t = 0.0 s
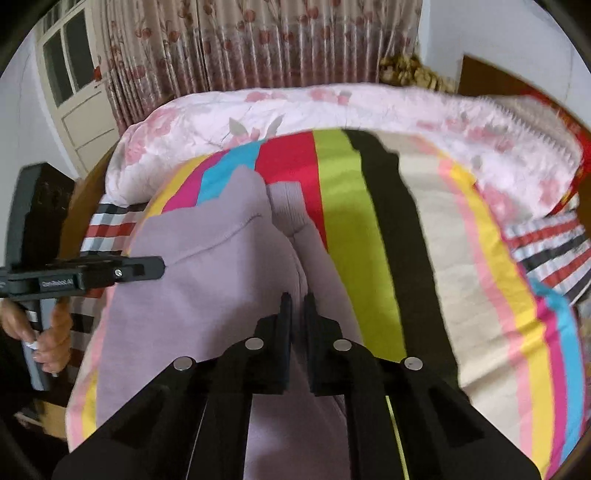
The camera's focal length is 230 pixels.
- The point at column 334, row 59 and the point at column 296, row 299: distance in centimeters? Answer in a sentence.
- That's roughly 171.7 cm.
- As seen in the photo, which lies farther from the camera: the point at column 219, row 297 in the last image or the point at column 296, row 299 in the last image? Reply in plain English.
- Looks like the point at column 219, row 297 in the last image.
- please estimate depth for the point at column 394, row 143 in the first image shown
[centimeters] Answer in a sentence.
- It's 25.7 cm away.
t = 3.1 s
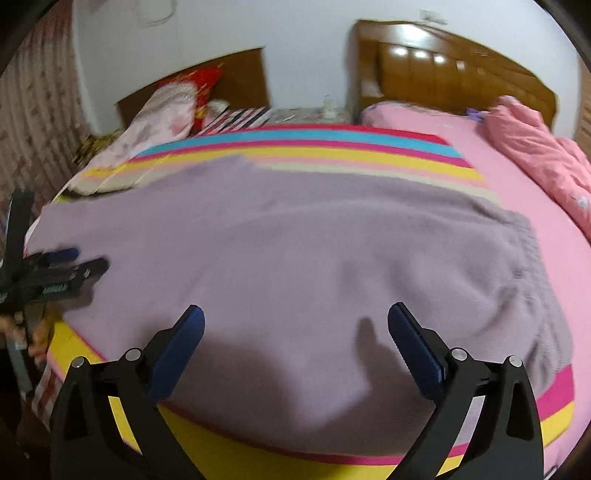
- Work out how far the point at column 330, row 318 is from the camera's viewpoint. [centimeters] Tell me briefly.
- Roughly 12.4 cm from the viewpoint.
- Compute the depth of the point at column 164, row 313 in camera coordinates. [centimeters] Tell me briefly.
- Roughly 13.3 cm.
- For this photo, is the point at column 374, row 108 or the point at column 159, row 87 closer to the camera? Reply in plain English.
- The point at column 374, row 108, by the look of it.
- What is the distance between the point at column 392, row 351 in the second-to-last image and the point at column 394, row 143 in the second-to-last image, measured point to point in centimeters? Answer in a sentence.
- My estimate is 24.9 cm.
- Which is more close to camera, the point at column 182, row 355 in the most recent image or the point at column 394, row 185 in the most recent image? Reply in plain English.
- The point at column 182, row 355 in the most recent image, it seems.
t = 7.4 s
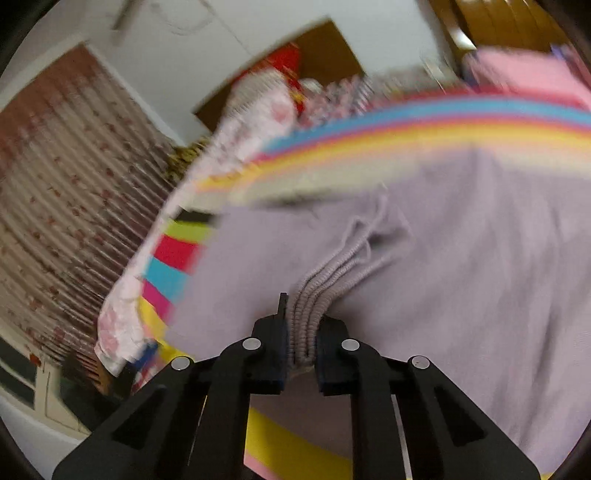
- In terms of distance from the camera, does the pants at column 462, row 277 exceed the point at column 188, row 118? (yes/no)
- no
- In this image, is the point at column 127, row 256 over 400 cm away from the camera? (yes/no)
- no
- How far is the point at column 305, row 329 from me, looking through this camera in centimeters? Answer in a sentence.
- I'd estimate 10.5 cm.
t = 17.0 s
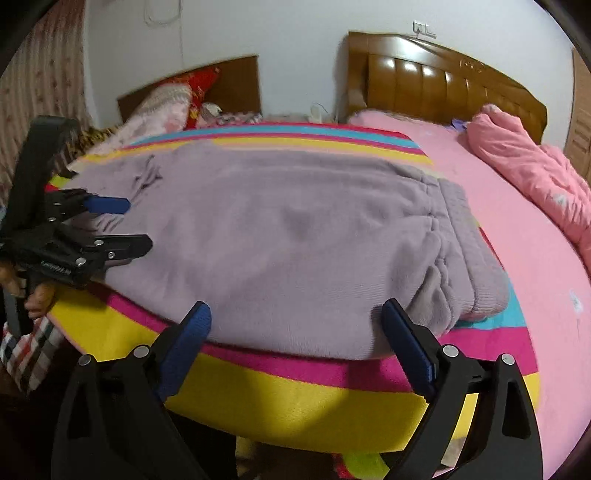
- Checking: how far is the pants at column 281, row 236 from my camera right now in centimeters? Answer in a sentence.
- Its depth is about 15.3 cm.
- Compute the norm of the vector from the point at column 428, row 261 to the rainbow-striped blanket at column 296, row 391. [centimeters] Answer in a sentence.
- It comes to 10.0 cm.
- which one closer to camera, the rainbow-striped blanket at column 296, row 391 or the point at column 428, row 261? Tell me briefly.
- The rainbow-striped blanket at column 296, row 391, I think.
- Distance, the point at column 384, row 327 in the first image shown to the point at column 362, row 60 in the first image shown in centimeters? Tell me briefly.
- approx 182.3 cm
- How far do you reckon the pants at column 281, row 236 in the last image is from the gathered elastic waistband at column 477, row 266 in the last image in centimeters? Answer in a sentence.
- The distance is about 13.5 cm.
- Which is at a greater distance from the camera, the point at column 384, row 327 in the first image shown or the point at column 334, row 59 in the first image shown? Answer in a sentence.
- The point at column 334, row 59 in the first image shown is the more distant one.
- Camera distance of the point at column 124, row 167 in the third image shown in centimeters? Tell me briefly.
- Around 151.7 cm.
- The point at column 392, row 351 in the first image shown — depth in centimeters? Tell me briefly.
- Estimated at 12.1 cm.
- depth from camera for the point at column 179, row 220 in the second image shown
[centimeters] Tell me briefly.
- 20.5 cm.
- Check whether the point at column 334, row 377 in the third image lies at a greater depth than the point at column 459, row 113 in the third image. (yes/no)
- no
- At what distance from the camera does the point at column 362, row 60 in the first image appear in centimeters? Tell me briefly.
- 121.3 cm or so.
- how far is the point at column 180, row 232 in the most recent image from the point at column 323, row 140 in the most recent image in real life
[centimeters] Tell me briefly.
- Looks like 29.7 cm.
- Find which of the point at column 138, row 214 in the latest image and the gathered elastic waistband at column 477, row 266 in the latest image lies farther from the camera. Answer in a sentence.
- It would be the point at column 138, row 214 in the latest image.
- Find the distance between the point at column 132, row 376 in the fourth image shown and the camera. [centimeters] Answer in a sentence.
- I'd say 4.9 cm.
